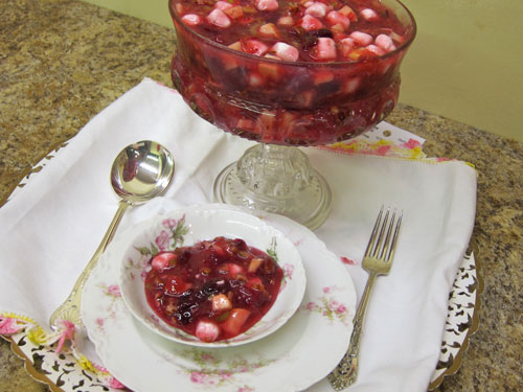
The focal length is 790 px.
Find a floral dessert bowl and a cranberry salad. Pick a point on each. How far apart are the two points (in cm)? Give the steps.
Floral dessert bowl: at (211, 277), depth ≈ 54.2 cm
Cranberry salad: at (213, 287), depth ≈ 52.9 cm
Gap across the image ≈ 0.6 cm
Depth gap = 54.2 - 52.9 = 1.3 cm
Straight-line distance = √(gap across the image² + depth gap²) = √(0.6² + 1.3²) = 1.4 cm
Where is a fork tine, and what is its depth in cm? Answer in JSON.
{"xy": [373, 234], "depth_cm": 62.5}
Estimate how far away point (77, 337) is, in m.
0.522
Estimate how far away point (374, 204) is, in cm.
65.9
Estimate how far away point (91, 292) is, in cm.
53.6
